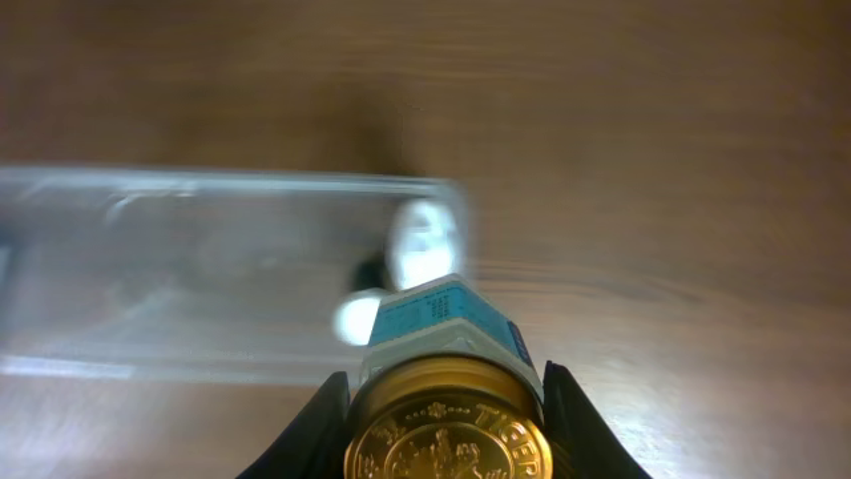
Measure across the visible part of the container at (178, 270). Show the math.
Actual size ≈ 18.3 cm
Opposite edges: (229, 380), (235, 173)
Apparent size = sqrt((235 - 229)^2 + (380 - 173)^2) = 207 px
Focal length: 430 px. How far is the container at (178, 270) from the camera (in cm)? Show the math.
Distance from the camera = focal length * actual size / apparent size = 430 * 18.3 / 207 = 38.0 cm
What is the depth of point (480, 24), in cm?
35.6
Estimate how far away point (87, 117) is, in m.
0.368
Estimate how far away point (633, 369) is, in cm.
37.3
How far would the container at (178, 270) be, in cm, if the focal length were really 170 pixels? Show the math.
Distance from the camera = focal length * actual size / apparent size = 170 * 18.3 / 207 = 15.0 cm
